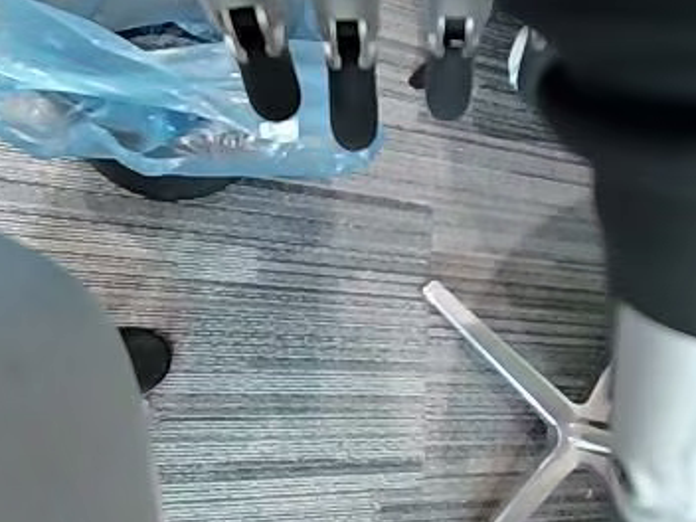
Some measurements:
Quick one: the spot at [180, 428] or the spot at [479, 303], which is farther out from the camera? Reply in plain English. Answer: Probably the spot at [479, 303].
Quick one: the spot at [455, 180] or the spot at [220, 445], which is farther out from the camera? Reply in plain English. Answer: Probably the spot at [455, 180].
For this image, determine the depth of the spot at [364, 315]. Reply in plain English. Answer: That's 61.6 cm.
What depth does the camera see the spot at [372, 186] at? Reply in plain English. Answer: 63.3 cm, roughly.
